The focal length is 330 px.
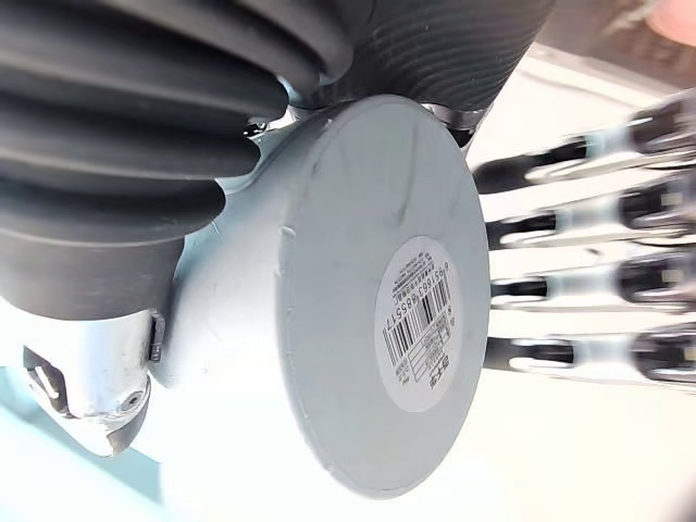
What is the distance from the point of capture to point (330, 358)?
7.1cm

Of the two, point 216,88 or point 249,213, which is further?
point 249,213

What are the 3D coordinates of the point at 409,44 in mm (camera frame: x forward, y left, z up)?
(64, -14, 44)

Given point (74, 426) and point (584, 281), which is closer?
point (74, 426)

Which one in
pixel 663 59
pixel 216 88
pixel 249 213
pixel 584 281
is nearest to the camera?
pixel 216 88

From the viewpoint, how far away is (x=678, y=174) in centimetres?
12.3

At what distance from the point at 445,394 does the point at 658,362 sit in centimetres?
6.9

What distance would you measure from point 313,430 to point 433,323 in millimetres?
49

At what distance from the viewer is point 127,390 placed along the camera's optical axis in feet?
0.274

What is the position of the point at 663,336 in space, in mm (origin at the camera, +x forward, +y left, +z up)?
(103, -102, -20)

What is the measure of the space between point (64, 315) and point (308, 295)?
49mm

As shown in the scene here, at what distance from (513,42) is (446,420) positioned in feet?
0.338

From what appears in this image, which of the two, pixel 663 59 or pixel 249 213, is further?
pixel 663 59

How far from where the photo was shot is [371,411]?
0.264ft

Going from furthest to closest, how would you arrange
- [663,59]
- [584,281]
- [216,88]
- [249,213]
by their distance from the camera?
[663,59] → [584,281] → [249,213] → [216,88]

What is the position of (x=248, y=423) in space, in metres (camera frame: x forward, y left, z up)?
(0.071, 0.019, -0.032)

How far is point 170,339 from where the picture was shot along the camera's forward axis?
3.23 inches

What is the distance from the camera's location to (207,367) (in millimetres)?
74

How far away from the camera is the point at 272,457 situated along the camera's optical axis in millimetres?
73

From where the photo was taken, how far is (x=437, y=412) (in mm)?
103

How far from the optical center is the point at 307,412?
0.066 meters

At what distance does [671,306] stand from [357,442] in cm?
11.5

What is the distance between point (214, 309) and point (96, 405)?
0.042 meters
